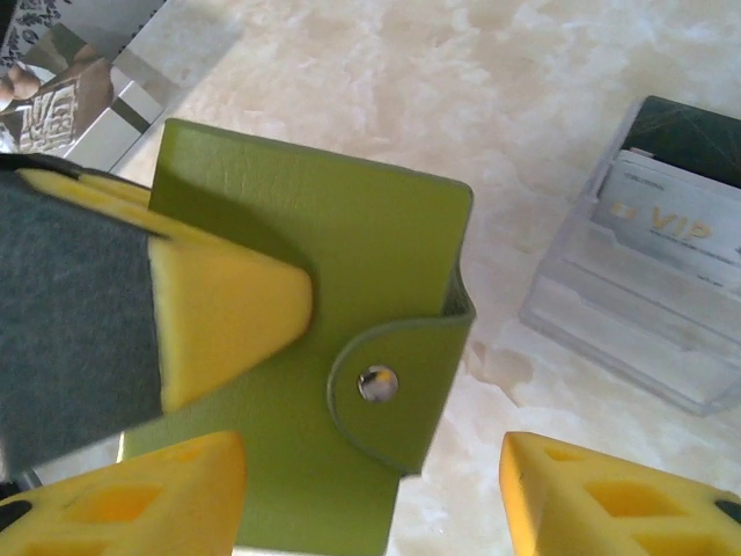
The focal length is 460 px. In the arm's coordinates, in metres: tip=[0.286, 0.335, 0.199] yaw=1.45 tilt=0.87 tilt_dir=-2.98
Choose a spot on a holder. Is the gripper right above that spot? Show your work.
Holder: at (324, 255)
Where the gripper would land: (408, 456)
Offset right in the image ~ -0.011 m
Offset up in the image ~ 0.045 m
Image right, in the arm's axes = (cos(yaw), sin(yaw)) = (cos(1.45), sin(1.45)) = (0.121, 0.993)
Image up, in the arm's axes = (-sin(yaw), cos(yaw)) = (-0.993, 0.121)
Move = offset right * image right + offset up * image up = -0.011 * (0.121, 0.993) + 0.045 * (-0.993, 0.121) = (-0.046, -0.005) m
Goal = tip + move = (0.286, 0.335) + (-0.046, -0.005) = (0.240, 0.330) m
Distance to move = sqrt((-0.046)**2 + (-0.005)**2) = 0.046 m
Lined up (within 0.02 m)? 0.046 >= 0.02, so no
